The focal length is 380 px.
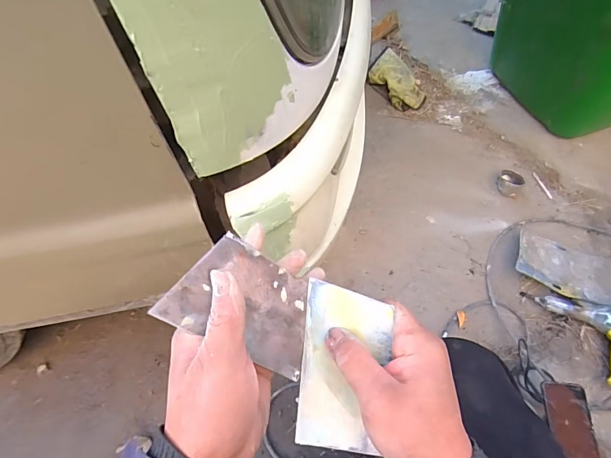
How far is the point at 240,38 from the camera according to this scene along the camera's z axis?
0.874 ft

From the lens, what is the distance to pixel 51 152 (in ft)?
4.45

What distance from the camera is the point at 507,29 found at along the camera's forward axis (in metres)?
1.08

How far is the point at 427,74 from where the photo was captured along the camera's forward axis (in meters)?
1.28

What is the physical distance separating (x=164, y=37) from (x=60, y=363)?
92.7 cm

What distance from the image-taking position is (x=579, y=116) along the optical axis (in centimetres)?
99.9

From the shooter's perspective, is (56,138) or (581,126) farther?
(56,138)

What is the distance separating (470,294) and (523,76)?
0.69 meters

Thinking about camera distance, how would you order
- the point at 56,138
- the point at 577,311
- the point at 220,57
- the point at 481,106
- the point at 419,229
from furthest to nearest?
the point at 56,138 > the point at 481,106 > the point at 419,229 > the point at 577,311 > the point at 220,57

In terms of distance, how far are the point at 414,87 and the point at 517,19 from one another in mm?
340

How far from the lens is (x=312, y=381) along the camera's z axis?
1.043 feet

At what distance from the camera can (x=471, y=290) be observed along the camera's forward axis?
2.922 ft

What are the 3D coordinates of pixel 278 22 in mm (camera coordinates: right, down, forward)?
(-19, -151, 285)

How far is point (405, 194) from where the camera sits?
3.458ft

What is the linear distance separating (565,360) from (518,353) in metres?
0.10

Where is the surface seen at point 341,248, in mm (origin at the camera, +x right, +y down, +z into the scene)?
(98, 51, 1016)

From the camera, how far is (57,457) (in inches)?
32.44

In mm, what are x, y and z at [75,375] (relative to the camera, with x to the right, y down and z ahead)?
(-505, 324, 901)

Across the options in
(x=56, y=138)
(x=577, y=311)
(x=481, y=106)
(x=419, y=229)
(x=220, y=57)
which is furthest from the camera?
(x=56, y=138)

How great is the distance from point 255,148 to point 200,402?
21.3 centimetres

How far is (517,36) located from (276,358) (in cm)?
117.6

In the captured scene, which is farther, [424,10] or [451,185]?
[424,10]

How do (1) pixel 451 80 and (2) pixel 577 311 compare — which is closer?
(2) pixel 577 311
